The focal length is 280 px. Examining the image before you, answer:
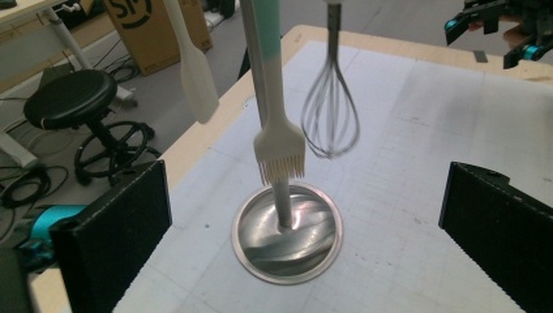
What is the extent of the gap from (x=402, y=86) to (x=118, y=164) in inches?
45.98

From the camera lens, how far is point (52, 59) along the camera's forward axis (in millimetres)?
1974

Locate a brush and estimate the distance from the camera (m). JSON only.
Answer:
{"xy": [277, 98], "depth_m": 0.209}

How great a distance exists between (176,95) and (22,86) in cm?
118.4

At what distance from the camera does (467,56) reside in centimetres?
61.1

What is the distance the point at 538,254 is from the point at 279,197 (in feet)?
0.846

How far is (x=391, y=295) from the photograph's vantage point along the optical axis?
12.45 inches

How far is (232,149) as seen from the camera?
0.485m

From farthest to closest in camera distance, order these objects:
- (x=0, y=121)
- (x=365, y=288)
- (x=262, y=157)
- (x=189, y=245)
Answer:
(x=0, y=121), (x=189, y=245), (x=365, y=288), (x=262, y=157)

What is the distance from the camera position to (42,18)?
1457 millimetres

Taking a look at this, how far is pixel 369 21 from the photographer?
6.484 ft

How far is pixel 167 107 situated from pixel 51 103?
0.649 metres

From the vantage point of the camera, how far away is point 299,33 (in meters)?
0.755

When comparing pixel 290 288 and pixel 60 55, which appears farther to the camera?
pixel 60 55

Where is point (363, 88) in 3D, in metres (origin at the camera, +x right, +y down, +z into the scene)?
(0.169, -0.134, 0.553)

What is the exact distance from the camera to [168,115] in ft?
5.105

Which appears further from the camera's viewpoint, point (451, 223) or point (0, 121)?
point (0, 121)

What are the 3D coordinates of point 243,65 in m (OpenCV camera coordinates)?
(-0.176, -0.475, 1.487)

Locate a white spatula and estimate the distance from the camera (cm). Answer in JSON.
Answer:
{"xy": [196, 69], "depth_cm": 21.3}
